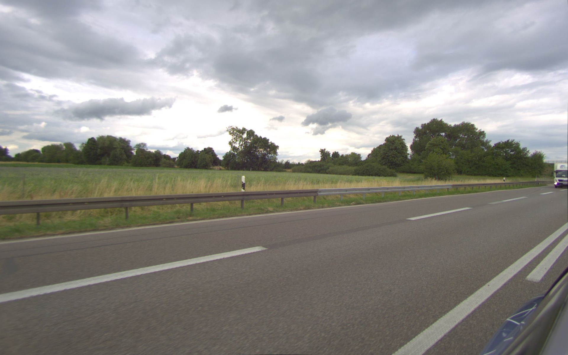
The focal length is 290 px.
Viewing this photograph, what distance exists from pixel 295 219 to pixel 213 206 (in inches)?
139

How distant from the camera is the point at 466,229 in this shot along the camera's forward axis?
812 centimetres

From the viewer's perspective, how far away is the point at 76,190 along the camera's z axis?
11.2 meters

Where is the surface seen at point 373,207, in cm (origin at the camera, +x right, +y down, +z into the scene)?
(413, 142, 1306)

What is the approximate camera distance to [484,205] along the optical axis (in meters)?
14.5

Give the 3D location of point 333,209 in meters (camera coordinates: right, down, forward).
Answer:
(2.21, 1.40, 12.17)

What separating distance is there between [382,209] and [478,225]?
3891 mm

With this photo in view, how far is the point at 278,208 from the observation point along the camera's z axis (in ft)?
37.3

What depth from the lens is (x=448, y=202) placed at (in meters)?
15.5

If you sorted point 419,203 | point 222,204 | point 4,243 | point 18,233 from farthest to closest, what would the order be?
point 419,203 → point 222,204 → point 18,233 → point 4,243

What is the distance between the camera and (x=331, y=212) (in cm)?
1103

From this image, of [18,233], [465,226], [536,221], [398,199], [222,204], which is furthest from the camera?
[398,199]

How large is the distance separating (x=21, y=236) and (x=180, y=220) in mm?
3565

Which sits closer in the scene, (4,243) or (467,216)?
(4,243)

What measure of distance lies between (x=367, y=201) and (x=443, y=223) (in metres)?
6.28

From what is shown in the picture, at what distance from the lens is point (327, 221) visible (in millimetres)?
9104

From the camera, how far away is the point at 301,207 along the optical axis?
473 inches

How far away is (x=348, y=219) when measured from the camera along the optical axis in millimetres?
9505

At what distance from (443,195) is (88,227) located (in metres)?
20.6

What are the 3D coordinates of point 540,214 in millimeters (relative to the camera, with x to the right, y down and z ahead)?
(9960, 1492, 11231)

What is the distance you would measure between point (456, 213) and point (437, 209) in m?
1.29

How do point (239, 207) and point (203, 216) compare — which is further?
point (239, 207)

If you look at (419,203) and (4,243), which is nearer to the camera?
(4,243)
